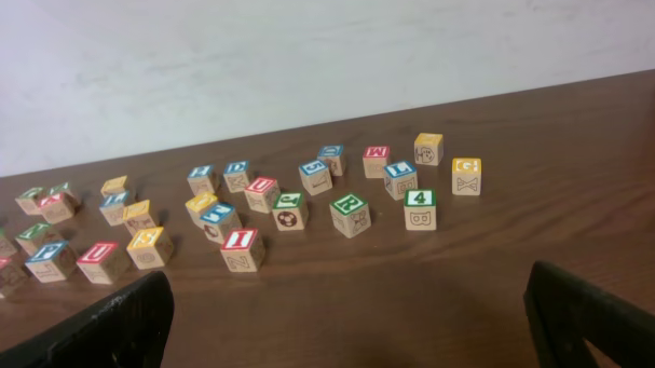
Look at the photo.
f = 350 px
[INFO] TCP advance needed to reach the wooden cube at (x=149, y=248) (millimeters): 217
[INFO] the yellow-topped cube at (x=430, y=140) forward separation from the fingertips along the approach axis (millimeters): 351
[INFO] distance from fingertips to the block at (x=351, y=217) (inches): 10.0
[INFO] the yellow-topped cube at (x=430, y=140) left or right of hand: right
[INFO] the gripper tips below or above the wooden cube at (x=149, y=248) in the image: below
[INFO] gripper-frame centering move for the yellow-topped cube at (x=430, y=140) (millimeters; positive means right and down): (110, 77)
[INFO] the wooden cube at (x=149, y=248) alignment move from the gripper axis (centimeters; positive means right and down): (-19.8, 14.7)
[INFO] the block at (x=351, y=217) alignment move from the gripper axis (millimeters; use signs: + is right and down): (8, 114)
